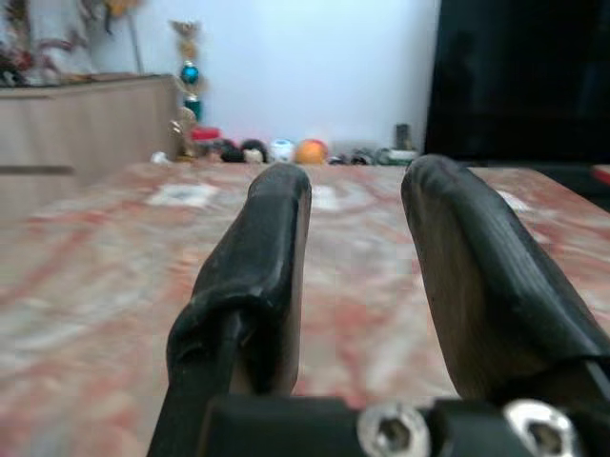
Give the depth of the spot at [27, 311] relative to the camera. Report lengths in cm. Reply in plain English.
The range from the camera to the spot at [27, 311] is 36 cm.

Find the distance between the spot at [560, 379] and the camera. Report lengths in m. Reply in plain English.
Measured from the camera, the spot at [560, 379] is 0.06 m away.

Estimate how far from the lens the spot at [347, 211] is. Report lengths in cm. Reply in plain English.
The spot at [347, 211] sits 62 cm from the camera.

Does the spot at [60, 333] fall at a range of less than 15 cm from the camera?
No

